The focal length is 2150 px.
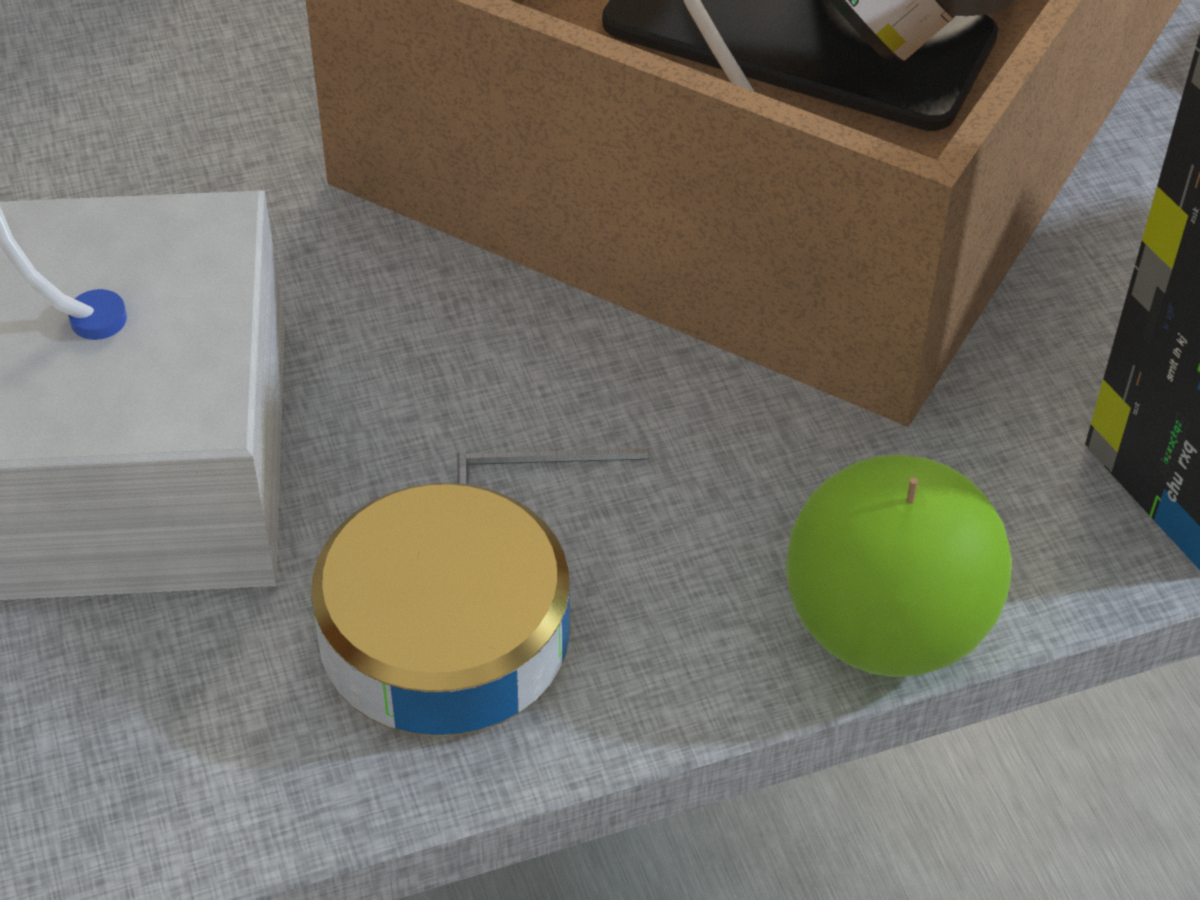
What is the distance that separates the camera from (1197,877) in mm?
1641

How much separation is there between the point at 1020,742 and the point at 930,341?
1013 mm

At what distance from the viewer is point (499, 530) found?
2.349 ft

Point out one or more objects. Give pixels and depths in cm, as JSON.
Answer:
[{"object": "phone", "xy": [819, 53], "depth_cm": 91.4}]

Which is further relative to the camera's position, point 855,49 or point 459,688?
point 855,49

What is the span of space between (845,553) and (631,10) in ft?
1.125

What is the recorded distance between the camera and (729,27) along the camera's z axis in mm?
925

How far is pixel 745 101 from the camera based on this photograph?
728mm

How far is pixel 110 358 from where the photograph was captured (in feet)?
2.339

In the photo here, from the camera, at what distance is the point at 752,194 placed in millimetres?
752

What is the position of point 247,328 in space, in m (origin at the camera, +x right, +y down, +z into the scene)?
(-0.119, -0.041, 0.722)

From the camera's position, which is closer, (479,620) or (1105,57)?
(479,620)

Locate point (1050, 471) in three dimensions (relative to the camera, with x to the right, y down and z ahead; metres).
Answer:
(0.164, 0.008, 0.780)

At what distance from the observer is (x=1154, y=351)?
2.378 ft

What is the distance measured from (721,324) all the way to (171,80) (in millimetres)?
276

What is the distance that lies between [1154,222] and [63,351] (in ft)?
1.187

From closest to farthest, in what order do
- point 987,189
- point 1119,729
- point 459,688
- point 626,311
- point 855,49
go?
point 459,688 → point 987,189 → point 626,311 → point 855,49 → point 1119,729

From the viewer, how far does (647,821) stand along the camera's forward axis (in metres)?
0.716
